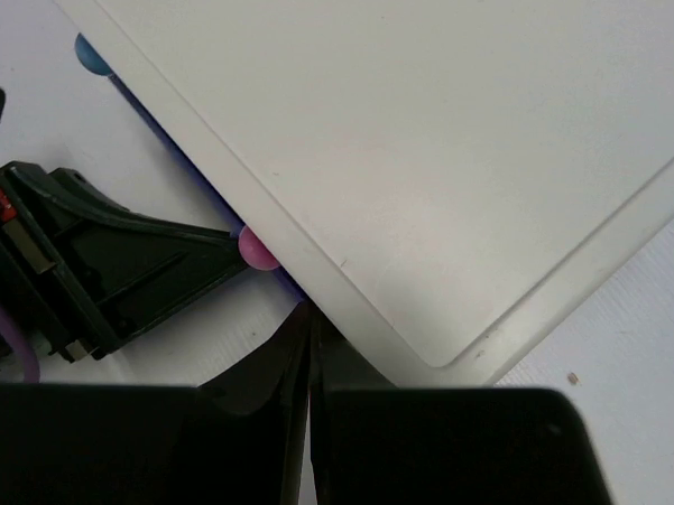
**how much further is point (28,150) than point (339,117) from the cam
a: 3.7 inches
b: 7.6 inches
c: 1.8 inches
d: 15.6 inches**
b

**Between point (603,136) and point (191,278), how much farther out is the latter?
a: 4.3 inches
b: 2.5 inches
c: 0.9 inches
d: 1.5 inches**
a

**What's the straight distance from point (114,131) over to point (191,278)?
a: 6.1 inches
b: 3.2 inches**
a

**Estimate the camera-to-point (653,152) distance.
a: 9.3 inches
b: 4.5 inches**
b

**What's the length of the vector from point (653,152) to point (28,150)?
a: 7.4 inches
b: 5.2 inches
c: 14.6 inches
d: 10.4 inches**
c

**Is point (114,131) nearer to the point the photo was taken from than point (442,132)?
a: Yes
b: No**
b

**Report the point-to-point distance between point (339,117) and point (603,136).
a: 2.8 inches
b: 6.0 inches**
a

